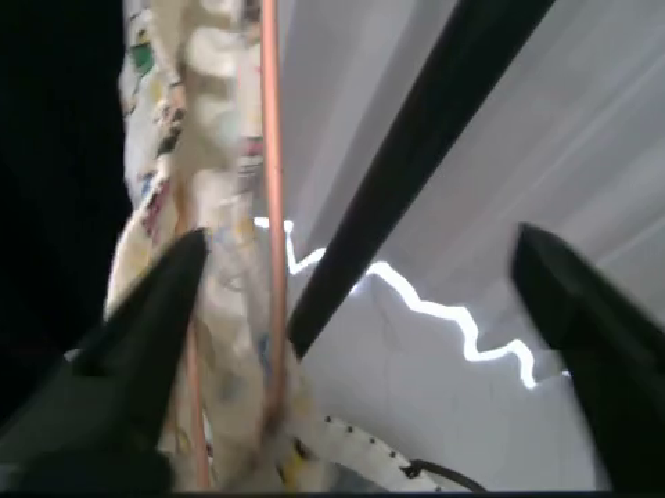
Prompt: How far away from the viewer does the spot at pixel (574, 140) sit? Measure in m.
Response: about 0.883 m

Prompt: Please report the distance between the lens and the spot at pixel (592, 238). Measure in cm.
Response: about 106.1 cm

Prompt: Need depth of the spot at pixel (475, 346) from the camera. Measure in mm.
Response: about 1378 mm

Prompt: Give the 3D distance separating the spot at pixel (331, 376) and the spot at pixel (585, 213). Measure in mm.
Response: about 729 mm

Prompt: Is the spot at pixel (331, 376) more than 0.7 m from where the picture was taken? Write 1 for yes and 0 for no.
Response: 1

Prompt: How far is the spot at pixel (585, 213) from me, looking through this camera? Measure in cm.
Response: about 101.0 cm

